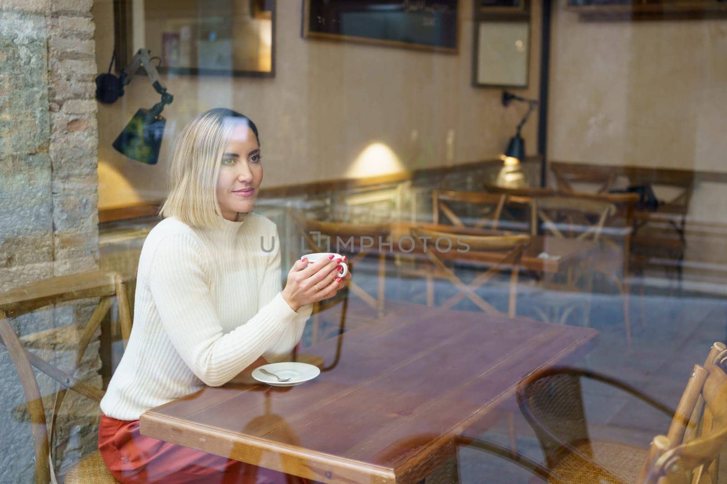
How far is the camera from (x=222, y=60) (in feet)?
10.0

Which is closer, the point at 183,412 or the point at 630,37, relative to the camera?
the point at 183,412

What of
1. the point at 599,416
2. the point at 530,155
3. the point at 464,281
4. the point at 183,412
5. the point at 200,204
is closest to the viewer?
the point at 183,412

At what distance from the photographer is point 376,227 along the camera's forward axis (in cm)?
343

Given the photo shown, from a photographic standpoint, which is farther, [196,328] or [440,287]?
[440,287]

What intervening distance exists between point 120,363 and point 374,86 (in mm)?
2486

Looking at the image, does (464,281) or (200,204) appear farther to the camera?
(464,281)

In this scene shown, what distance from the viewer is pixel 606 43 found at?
3.76 m

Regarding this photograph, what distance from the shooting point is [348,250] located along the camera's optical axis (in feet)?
9.43

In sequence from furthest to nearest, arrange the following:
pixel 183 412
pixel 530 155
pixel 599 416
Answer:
pixel 530 155, pixel 599 416, pixel 183 412

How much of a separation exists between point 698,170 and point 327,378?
2.53 meters

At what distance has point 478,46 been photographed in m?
4.32

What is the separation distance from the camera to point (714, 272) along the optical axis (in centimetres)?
357

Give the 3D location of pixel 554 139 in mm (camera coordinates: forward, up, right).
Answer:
(4039, 521, 965)

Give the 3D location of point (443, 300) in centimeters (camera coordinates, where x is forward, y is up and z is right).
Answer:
(399, -29, 40)

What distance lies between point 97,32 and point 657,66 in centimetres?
248

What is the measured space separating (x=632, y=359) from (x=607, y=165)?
974 millimetres

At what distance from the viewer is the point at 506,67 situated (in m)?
4.26

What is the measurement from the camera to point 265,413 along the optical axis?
1.44 m

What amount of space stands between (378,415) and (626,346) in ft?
7.91

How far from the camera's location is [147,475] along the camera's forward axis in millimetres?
1701

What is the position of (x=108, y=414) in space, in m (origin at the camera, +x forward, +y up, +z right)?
(1.74, -0.38, -0.56)

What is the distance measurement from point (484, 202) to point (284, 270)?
4.99ft
